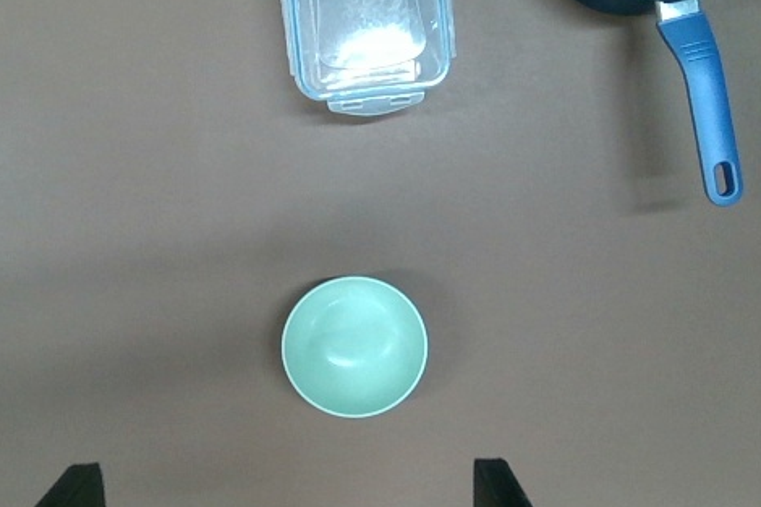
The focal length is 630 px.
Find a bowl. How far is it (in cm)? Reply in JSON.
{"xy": [353, 342], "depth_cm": 61.8}
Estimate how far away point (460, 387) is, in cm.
63.0
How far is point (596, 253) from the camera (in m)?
0.609
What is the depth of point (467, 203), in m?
0.607
